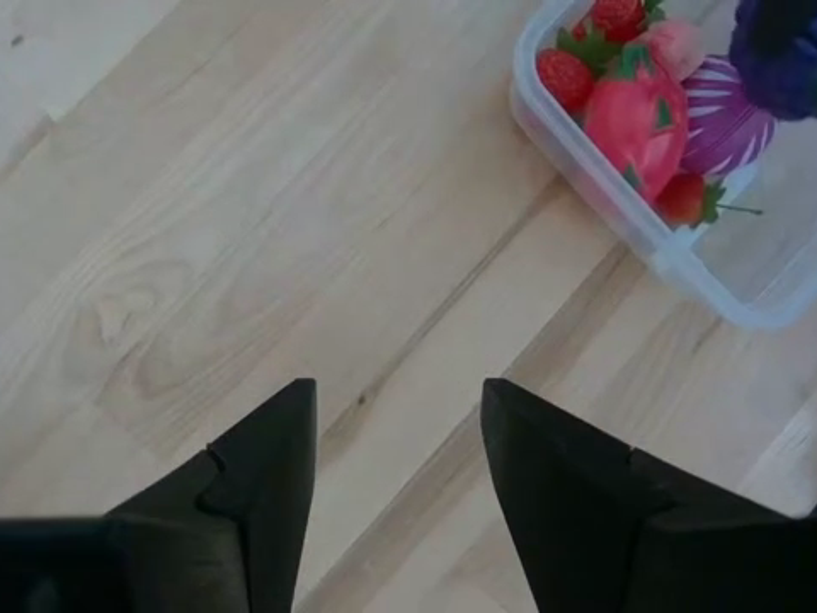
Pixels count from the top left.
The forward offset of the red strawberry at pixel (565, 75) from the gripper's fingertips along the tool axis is 0.164 m.
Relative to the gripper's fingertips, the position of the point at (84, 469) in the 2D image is lower.
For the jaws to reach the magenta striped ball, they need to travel 0.157 m right, 0.049 m up and 0.159 m forward.
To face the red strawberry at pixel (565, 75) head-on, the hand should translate 0.082 m right and 0.071 m up.
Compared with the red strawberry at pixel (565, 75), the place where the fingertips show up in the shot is lower.
